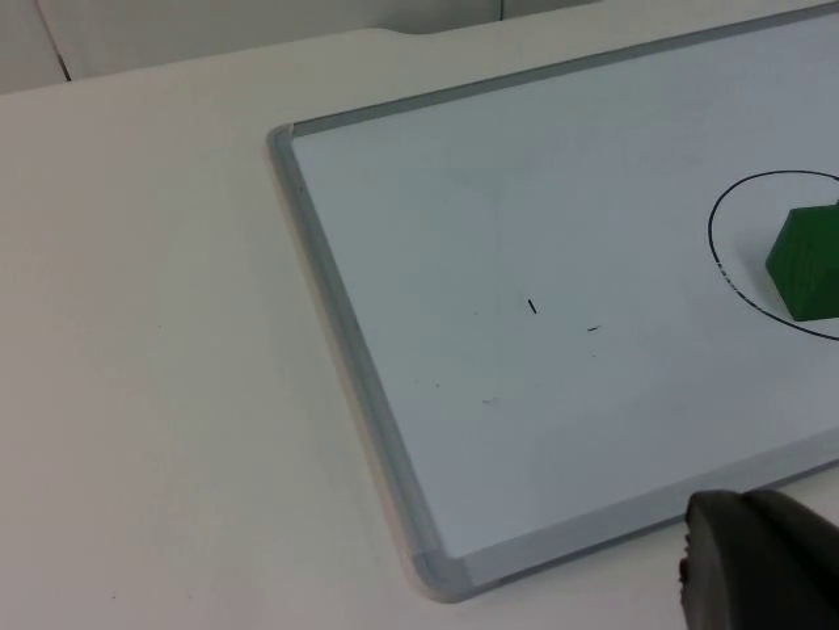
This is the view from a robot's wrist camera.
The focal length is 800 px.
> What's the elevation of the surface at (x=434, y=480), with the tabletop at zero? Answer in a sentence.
It's 0.00 m up.
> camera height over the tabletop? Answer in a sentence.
It's 0.38 m up.
